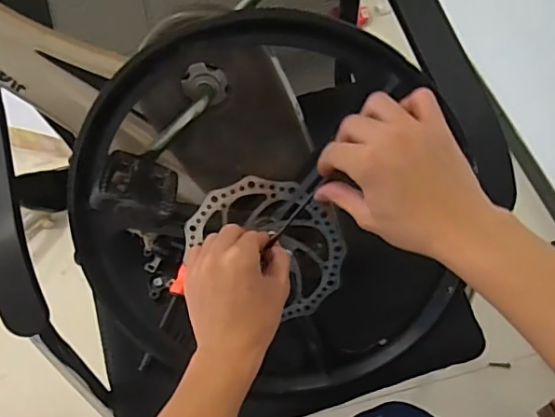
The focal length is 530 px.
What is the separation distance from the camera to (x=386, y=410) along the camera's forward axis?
1.790 feet

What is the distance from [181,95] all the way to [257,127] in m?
0.086

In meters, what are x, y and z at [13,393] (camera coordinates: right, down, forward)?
(-0.566, 0.395, 1.075)

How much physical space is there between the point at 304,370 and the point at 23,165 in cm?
122.1

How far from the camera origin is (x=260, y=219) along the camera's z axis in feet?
1.804

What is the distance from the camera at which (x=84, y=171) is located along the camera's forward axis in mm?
548

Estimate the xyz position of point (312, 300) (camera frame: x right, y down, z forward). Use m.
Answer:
(0.034, 0.095, 0.529)

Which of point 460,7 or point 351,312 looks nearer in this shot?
point 351,312

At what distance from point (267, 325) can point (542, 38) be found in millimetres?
1022

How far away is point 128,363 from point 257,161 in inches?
11.80

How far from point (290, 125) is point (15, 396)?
35.28 inches

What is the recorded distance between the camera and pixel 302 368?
2.016ft

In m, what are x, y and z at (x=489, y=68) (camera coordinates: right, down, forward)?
(0.496, -0.315, 1.347)

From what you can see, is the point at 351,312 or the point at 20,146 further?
the point at 20,146

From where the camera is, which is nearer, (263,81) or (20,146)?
(263,81)

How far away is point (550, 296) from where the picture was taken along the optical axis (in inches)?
12.40

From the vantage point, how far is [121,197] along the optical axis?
496 millimetres

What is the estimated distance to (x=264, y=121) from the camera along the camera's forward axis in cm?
58.6

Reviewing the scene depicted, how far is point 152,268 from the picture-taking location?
0.722 meters

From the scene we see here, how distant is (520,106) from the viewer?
1279 millimetres

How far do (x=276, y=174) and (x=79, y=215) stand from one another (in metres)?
0.217
